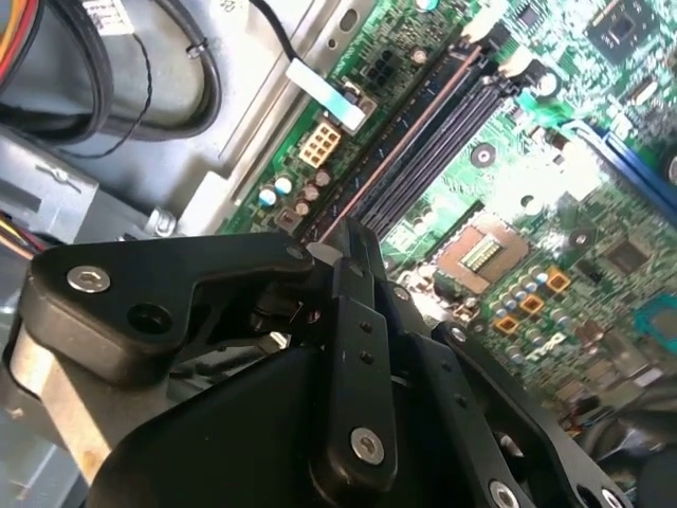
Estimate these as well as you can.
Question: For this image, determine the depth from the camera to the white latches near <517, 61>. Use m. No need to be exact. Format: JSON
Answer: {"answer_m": 0.16}

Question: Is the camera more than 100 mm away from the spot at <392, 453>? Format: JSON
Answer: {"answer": false}

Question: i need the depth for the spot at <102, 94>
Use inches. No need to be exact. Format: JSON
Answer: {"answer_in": 7}

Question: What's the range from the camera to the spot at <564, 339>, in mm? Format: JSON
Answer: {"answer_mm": 257}

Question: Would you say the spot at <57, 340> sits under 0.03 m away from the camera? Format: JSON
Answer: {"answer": false}

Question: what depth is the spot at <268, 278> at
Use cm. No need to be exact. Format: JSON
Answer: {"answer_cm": 10}

